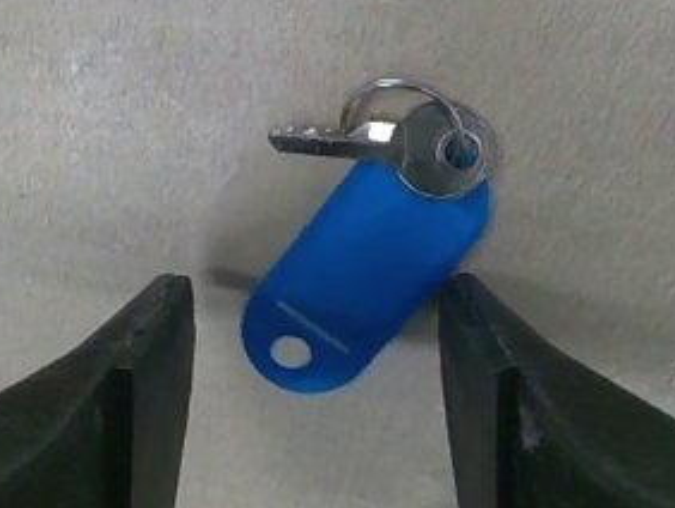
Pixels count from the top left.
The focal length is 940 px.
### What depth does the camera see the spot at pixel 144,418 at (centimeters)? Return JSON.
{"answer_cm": 11.0}

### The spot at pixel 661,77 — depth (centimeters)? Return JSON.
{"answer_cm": 13.1}

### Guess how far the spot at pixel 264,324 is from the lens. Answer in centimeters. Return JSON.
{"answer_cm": 15.3}

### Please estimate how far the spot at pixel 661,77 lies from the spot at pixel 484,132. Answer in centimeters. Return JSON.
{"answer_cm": 2.6}

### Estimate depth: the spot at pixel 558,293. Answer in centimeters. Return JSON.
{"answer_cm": 15.0}

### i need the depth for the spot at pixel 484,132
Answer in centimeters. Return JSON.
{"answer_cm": 13.8}

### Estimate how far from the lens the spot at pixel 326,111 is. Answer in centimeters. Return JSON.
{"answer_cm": 14.1}

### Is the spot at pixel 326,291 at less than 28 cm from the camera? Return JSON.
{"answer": true}

